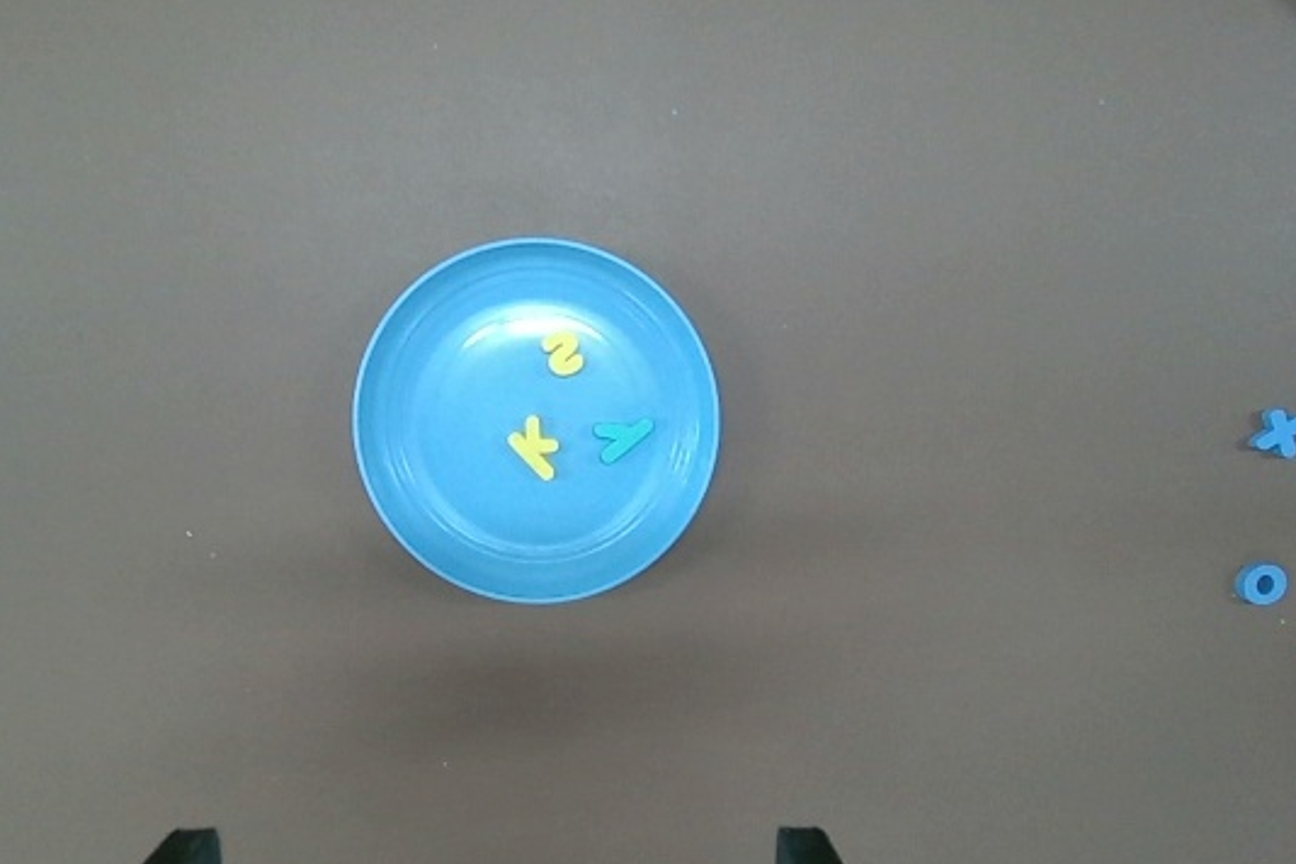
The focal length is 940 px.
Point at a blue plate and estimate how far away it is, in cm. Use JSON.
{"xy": [535, 396], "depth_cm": 52.2}
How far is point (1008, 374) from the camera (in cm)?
52.8
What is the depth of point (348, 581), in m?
0.545
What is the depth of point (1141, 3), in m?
0.496
